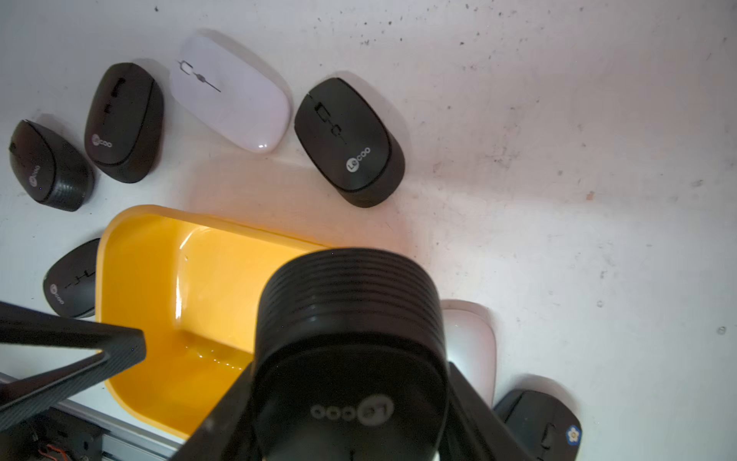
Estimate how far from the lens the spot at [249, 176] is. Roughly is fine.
The depth is 24 cm.
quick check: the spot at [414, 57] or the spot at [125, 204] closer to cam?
The spot at [414, 57] is closer to the camera.
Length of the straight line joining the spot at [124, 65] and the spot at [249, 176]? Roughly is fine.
Looks like 14 cm.
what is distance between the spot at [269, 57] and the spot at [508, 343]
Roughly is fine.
Just about 30 cm.
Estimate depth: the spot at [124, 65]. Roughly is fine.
I'd estimate 23 cm.
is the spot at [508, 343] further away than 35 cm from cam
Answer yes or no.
No
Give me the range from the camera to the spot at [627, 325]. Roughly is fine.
20 cm.
